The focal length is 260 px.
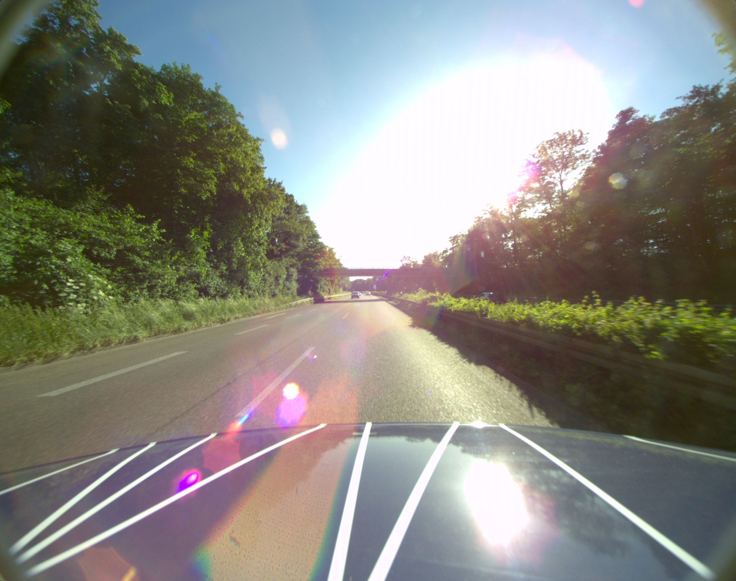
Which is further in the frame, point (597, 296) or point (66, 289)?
point (597, 296)

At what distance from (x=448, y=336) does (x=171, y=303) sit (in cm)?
1473

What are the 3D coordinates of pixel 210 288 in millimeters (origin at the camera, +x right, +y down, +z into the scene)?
(-10960, -370, 17825)

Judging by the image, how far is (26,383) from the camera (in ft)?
17.5

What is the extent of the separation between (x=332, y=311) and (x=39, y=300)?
52.5 feet

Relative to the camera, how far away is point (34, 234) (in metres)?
9.02

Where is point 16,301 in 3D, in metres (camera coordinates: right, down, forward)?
(-10.85, 0.26, 7.96)

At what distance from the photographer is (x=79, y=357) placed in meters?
7.33

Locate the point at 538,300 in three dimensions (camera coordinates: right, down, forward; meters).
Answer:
(17.12, 0.72, 26.16)

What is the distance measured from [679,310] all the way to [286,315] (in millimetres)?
23845

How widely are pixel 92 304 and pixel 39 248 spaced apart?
2.31 m

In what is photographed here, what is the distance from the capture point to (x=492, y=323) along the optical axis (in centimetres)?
684

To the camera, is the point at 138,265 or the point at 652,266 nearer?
the point at 138,265

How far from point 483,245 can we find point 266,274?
38.2 m

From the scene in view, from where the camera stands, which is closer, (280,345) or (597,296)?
(280,345)

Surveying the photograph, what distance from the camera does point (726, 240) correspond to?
674 inches

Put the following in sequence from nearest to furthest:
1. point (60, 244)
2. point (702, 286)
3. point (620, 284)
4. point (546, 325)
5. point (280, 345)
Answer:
1. point (546, 325)
2. point (280, 345)
3. point (60, 244)
4. point (702, 286)
5. point (620, 284)

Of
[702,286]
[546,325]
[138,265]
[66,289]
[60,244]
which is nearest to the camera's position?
[546,325]

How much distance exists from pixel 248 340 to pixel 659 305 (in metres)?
22.2

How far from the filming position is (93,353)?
7.71 meters

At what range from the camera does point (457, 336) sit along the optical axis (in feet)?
28.0

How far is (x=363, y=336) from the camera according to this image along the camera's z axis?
9526mm

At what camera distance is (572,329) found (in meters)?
4.05
